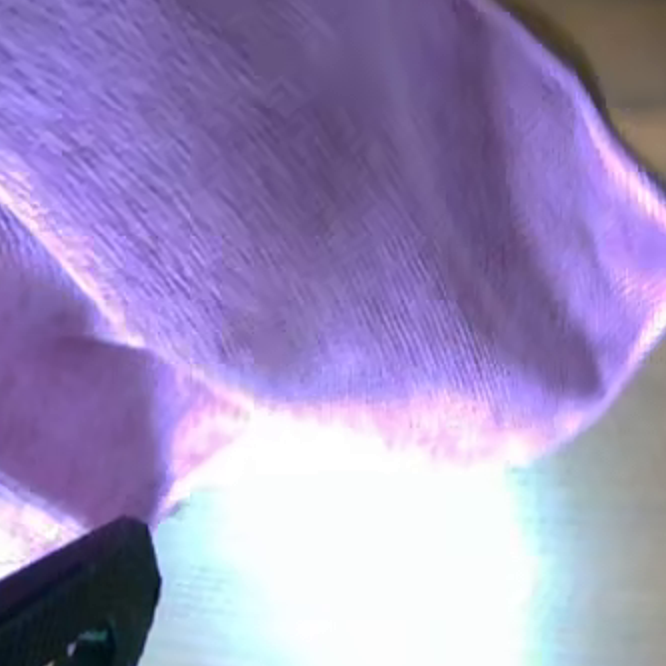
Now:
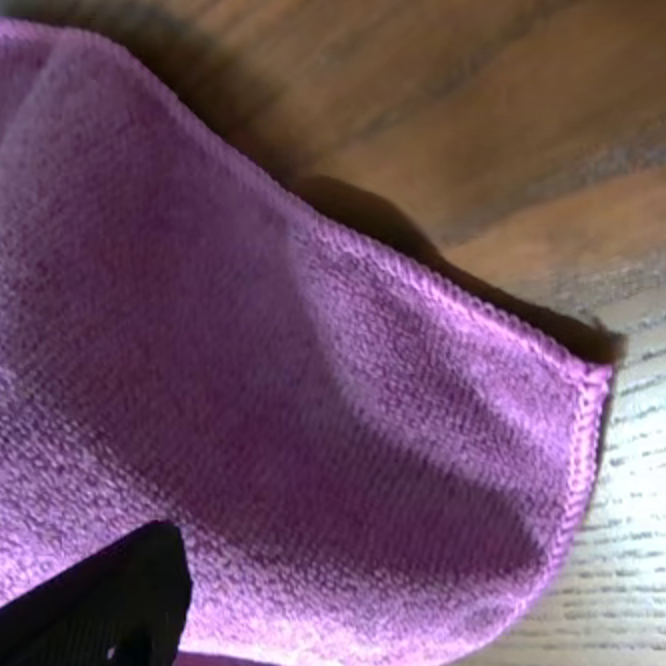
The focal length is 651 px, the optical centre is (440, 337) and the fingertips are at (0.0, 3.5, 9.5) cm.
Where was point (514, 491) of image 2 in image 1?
[597, 334]
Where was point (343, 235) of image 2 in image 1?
[552, 61]
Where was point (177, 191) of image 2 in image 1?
out of view
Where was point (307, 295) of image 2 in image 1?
[509, 99]
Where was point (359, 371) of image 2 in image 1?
[537, 186]
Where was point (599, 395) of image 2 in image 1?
out of view
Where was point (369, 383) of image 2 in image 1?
[541, 200]
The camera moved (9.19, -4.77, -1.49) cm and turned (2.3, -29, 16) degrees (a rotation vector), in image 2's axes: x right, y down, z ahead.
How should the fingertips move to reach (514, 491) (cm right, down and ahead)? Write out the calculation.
Same point in image 1: (597, 334)
Lens distortion: small
With the camera's turn undone = (597, 334) rotated by (-2.3, 29, -16) degrees = (1026, 250)
Parallax in x = 1026 - 514 = 512 px
Pixels from centre = 1026 - 440 = 586 px
Depth = (focal length × move right - pixels from centre × move ahead) / parallax = (651 × 9.19 - 586 × (-1.49)) / 512 = (5982.69 - (-873.14)) / 512 = 6855.83 / 512 = 13.4 cm
Right of the camera = (x - centre x) × depth / focal length = (514 - 440) × 13.4 / 651 = 1.5 cm
Down from the camera = (y - centre y) × depth / focal length = (491 - 337) × 13.4 / 651 = 3.2 cm
From the fingertips = (right, down, depth) - fingertips = (1.5, 3.2, 13.4) - (0.0, 3.5, 9.5) = (1.5, -0.3, 3.9) cm
Would the fingertips close on that exact spot? no
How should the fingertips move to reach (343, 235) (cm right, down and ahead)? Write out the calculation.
Same point in image 1: (552, 61)
Lens distortion: small
With the camera's turn undone = (552, 61) rotated by (-2.3, 29, -16) degrees = (844, -40)
Parallax in x = 844 - 343 = 501 px
Pixels from centre = 844 - 440 = 404 px
Depth = (focal length × move right - pixels from centre × move ahead) / parallax = (651 × 9.19 - 404 × (-1.49)) / 501 = (5982.69 - (-601.96)) / 501 = 6584.65 / 501 = 13.1 cm
Right of the camera = (x - centre x) × depth / focal length = (343 - 440) × 13.1 / 651 = -2.0 cm
Down from the camera = (y - centre y) × depth / focal length = (235 - 337) × 13.1 / 651 = -2.1 cm
From the fingertips = (right, down, depth) - fingertips = (-2.0, -2.1, 13.1) - (0.0, 3.5, 9.5) = (-2.0, -5.6, 3.6) cm
Would the fingertips close on that exact spot? no
